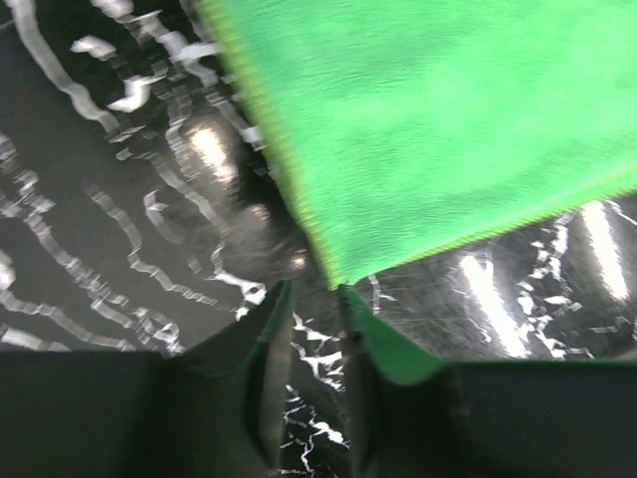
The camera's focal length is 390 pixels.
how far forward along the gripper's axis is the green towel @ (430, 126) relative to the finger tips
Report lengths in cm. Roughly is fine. 6 cm in the pointing direction.
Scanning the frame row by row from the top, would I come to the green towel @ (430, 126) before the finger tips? Yes.
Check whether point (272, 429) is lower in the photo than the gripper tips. Yes.
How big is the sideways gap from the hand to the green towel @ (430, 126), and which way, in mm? For the green towel @ (430, 126): 49 mm to the right.
